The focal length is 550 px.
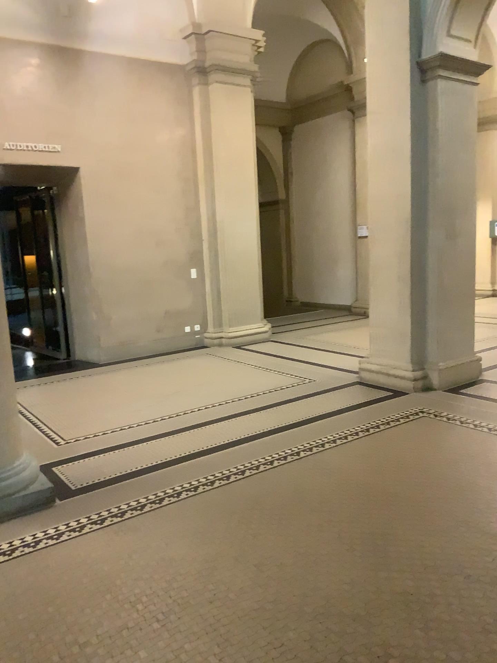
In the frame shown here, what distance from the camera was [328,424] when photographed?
15.0ft

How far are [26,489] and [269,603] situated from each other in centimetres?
178

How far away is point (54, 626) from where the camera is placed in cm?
231

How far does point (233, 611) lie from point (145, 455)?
1.95 meters

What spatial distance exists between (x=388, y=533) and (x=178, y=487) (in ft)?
4.49

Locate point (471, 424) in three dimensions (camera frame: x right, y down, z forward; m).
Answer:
(1.76, 0.79, 4.34)

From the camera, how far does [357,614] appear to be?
7.50 feet

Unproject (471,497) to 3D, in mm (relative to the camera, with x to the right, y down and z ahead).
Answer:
(1306, 1009, 3217)

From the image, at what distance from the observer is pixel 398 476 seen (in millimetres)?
3570

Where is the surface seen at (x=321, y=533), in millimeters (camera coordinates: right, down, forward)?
(390, 1108, 2920)

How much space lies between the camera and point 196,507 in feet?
10.8

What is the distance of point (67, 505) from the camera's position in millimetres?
3404

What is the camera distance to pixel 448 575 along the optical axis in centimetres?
250

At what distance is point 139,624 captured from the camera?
2.30 m

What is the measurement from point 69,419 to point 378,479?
2.74 m

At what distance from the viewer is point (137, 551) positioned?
9.28ft
